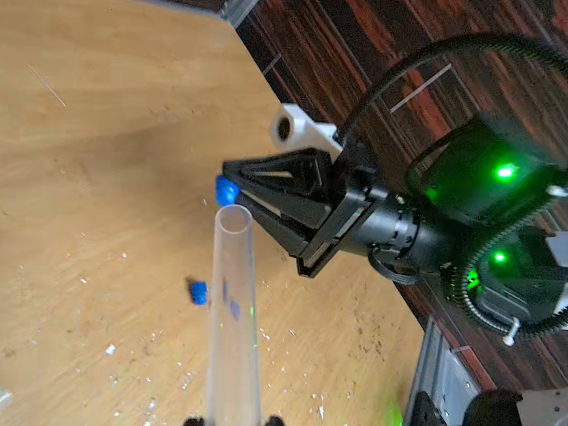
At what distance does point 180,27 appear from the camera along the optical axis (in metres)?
0.602

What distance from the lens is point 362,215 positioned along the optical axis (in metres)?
0.263

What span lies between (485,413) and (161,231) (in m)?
0.431

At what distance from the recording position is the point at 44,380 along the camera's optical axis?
0.729ft

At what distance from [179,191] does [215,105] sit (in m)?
0.204

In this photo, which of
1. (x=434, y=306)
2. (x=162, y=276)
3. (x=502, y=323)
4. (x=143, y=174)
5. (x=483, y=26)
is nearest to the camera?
(x=502, y=323)

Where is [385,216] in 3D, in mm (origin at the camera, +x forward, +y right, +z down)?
(275, 70, 3)

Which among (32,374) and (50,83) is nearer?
(32,374)

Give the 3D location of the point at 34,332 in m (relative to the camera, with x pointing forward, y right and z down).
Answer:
(0.230, -0.178, 0.080)

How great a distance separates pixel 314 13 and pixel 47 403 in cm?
71.7

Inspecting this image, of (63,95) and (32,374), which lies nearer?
(32,374)

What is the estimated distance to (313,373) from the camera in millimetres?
445

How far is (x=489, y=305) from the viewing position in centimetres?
30.1

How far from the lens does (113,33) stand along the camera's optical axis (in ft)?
1.504

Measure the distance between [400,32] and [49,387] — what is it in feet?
2.297

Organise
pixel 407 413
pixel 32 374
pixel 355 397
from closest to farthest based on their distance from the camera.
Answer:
pixel 32 374, pixel 355 397, pixel 407 413

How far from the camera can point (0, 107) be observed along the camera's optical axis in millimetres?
288

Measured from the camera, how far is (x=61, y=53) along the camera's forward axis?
1.219 ft

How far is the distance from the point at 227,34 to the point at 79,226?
55.6 centimetres

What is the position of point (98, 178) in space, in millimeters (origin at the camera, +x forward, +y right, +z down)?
(333, -182, -32)

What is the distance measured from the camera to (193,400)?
0.304 meters

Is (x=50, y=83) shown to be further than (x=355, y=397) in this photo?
No

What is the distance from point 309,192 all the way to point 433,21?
52.7 centimetres
